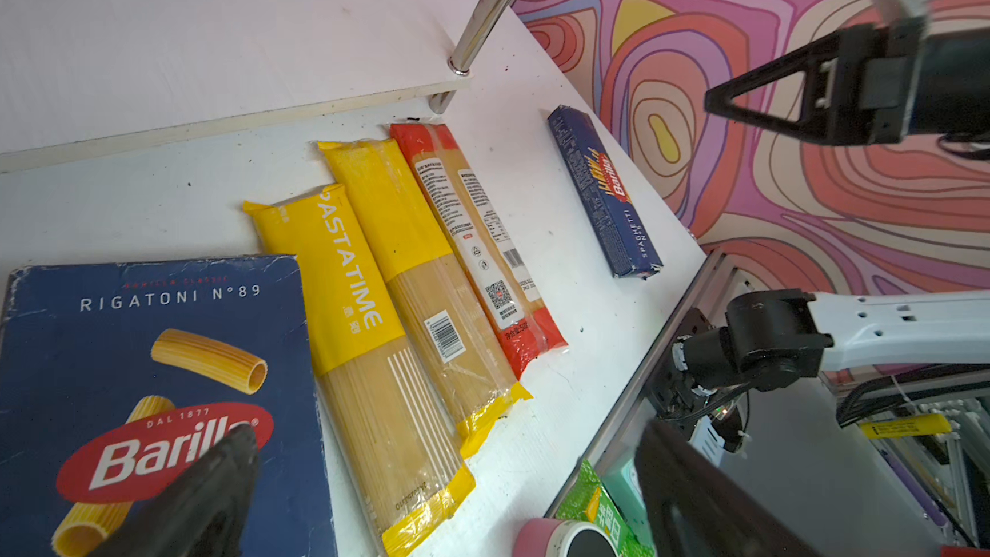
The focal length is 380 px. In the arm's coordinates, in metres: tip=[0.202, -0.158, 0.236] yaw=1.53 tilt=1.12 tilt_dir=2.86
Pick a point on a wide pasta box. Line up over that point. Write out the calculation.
Wide pasta box: pixel (146, 355)
Going straight down, the gripper lands at: (312, 486)
Gap right in the image ≈ -0.097 m
Gap up in the image ≈ 0.055 m
Image right, in the arm's axes = (cos(yaw), sin(yaw)) = (cos(1.53), sin(1.53)) = (0.041, 0.999)
Image up, in the arm's axes = (-sin(yaw), cos(yaw)) = (-0.999, 0.041)
Move = gap right · image right + gap up · image up = -0.097 · (0.041, 0.999) + 0.055 · (-0.999, 0.041) = (-0.059, -0.095) m
Target = tip + move = (0.202, -0.158) + (-0.059, -0.095) = (0.143, -0.253) m
Length of the move = √((-0.059)² + (-0.095)²) = 0.112 m
Already lined up (within 0.02 m)? 0.112 ≥ 0.02, so no
